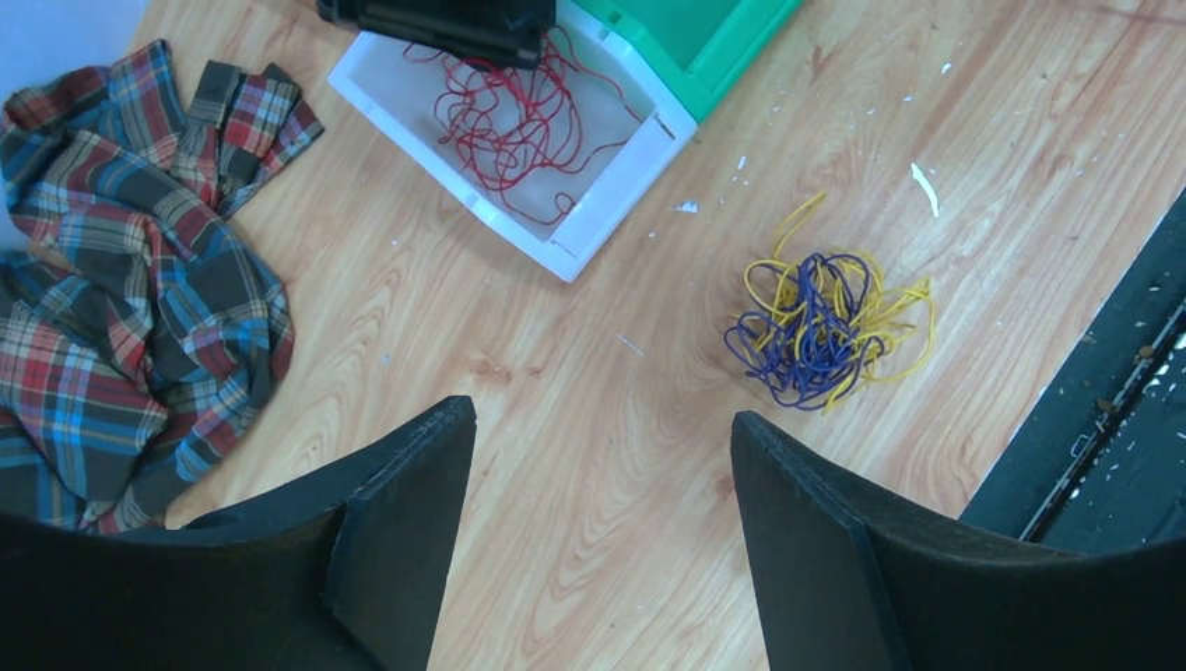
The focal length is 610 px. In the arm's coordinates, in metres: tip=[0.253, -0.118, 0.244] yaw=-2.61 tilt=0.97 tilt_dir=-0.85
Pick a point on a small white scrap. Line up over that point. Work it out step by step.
Small white scrap: pixel (916, 171)
Spot straight below the gripper: (703, 401)
Gap right in the picture ~ 0.122 m
Gap up in the picture ~ 0.137 m
Picture right, in the arm's axes = (cos(yaw), sin(yaw)) = (cos(-2.61), sin(-2.61)) = (-0.862, -0.507)
Picture up, in the arm's axes = (-sin(yaw), cos(yaw)) = (0.507, -0.862)
Move = gap right * picture right + gap up * picture up = 0.122 * (-0.862, -0.507) + 0.137 * (0.507, -0.862) = (-0.036, -0.180) m
Goal = tip + move = (0.253, -0.118) + (-0.036, -0.180) = (0.217, -0.298) m
Distance to move = sqrt((-0.036)**2 + (-0.180)**2) = 0.184 m
Lined up before moving (within 0.02 m)? 0.184 >= 0.02, so no
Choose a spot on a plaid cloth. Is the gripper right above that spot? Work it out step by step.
Plaid cloth: pixel (146, 332)
Spot straight below the gripper: (703, 401)
Gap right in the picture ~ -0.401 m
Gap up in the picture ~ 0.040 m
Picture right, in the arm's axes = (cos(yaw), sin(yaw)) = (cos(-2.61), sin(-2.61)) = (-0.862, -0.507)
Picture up, in the arm's axes = (-sin(yaw), cos(yaw)) = (0.507, -0.862)
Move = gap right * picture right + gap up * picture up = -0.401 * (-0.862, -0.507) + 0.040 * (0.507, -0.862) = (0.366, 0.169) m
Goal = tip + move = (0.253, -0.118) + (0.366, 0.169) = (0.619, 0.051) m
Distance to move = sqrt(0.366**2 + 0.169**2) = 0.403 m
Lined up (within 0.02 m)? 0.403 >= 0.02, so no
